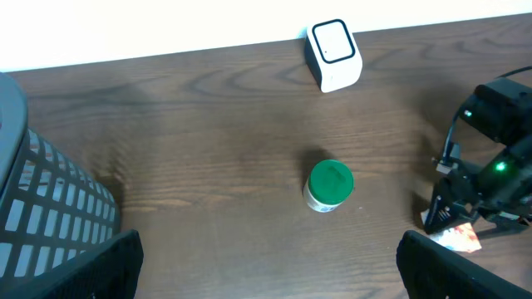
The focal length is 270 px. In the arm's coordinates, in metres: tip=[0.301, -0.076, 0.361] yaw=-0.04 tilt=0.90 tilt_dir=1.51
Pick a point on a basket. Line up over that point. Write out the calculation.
Basket: pixel (60, 217)
Going straight down, the gripper lands at: (261, 270)
Gap right in the picture ≈ -0.218 m
Gap up in the picture ≈ 0.046 m
Picture right, in the arm's axes = (cos(yaw), sin(yaw)) = (cos(-0.04), sin(-0.04)) = (0.999, -0.040)
Picture up, in the arm's axes = (-sin(yaw), cos(yaw)) = (0.040, 0.999)
Move = gap right · picture right + gap up · picture up = -0.218 · (0.999, -0.040) + 0.046 · (0.040, 0.999) = (-0.216, 0.055) m
New position = tip + move = (0.301, -0.076) + (-0.216, 0.055) = (0.085, -0.021) m
Distance to move = √((-0.216)² + 0.055²) = 0.223 m
Lined up before moving (within 0.02 m)? 0.223 ≥ 0.02, so no
